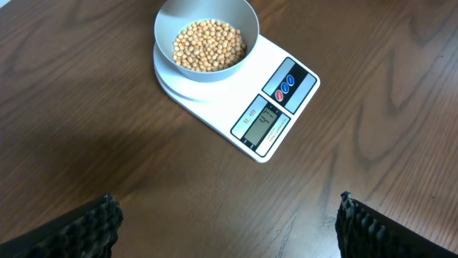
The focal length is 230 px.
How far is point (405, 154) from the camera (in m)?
0.323
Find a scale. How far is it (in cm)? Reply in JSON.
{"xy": [250, 104], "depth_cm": 30.9}
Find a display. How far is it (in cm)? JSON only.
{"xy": [268, 117], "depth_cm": 30.9}
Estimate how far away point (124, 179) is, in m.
0.295
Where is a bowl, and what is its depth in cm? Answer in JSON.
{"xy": [182, 11], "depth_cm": 29.4}
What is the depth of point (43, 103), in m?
0.319
